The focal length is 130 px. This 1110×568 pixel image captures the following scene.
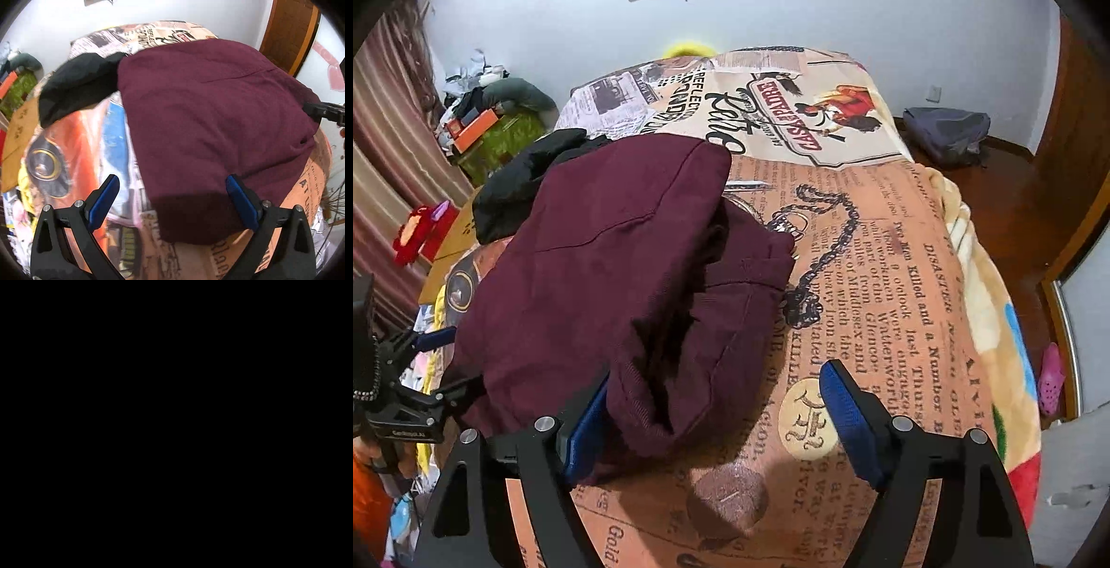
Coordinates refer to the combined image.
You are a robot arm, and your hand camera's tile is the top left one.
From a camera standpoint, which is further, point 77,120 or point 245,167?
point 77,120

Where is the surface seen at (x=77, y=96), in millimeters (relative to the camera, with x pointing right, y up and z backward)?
(-208, 92, -224)

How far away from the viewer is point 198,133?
0.426ft

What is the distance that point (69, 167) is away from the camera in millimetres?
180

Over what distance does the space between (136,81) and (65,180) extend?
0.686 ft

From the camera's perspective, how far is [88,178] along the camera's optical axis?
0.565ft

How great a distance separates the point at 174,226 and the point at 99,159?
0.144 meters

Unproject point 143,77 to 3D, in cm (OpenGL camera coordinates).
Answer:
(-4.2, 8.7, -17.2)

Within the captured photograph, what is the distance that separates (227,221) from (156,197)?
0.230 feet

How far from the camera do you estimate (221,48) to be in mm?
162

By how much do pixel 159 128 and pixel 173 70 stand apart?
89 millimetres

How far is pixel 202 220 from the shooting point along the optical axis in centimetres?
9.7

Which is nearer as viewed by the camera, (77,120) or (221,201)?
(221,201)

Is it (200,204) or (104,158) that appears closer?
(200,204)

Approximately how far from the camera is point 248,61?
0.499 feet

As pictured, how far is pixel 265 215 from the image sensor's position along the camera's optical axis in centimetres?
5.2

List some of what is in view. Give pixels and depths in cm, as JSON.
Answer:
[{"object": "black garment", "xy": [77, 84], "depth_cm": 19.5}]

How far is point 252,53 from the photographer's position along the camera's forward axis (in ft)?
0.513
